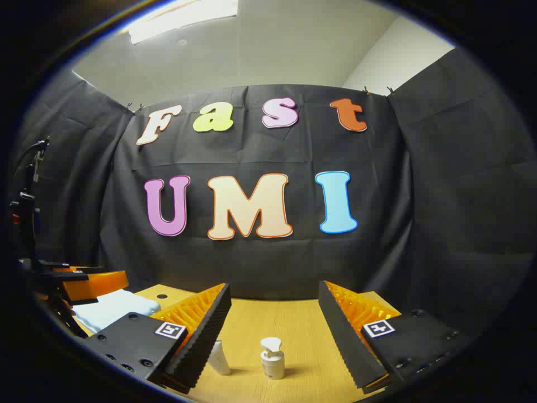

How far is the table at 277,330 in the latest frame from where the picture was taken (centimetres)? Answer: I'd estimate 48.8 centimetres.
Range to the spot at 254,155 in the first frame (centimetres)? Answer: Roughly 94.8 centimetres.
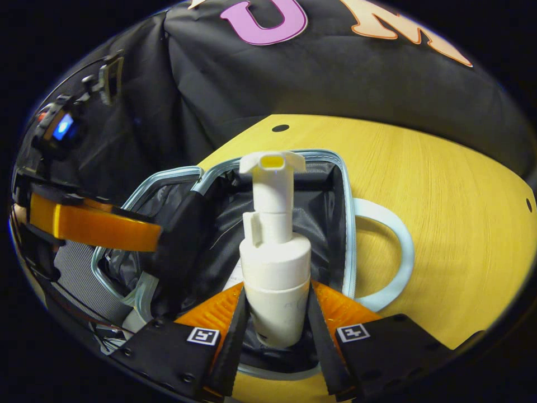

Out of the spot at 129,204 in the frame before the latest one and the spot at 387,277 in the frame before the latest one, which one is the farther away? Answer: The farther one is the spot at 129,204 in the frame before the latest one.
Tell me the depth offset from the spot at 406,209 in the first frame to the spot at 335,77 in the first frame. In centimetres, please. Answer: By about 167.3 centimetres.
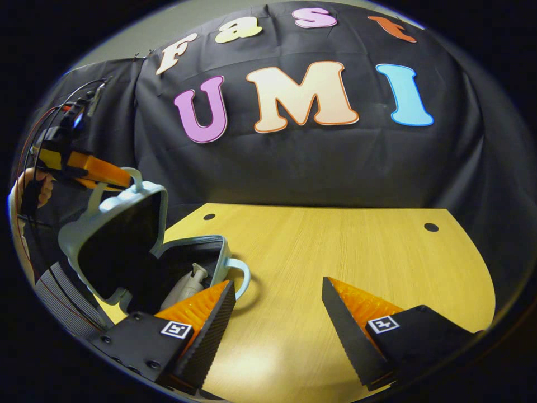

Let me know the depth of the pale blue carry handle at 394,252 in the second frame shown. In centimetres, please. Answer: About 20.5 centimetres.
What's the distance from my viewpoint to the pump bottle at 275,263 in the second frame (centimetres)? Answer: Maybe 8.6 centimetres.
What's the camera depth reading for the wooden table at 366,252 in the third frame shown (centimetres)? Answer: Maybe 43.3 centimetres.
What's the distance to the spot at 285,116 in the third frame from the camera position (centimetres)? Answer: Estimated at 61.8 centimetres.
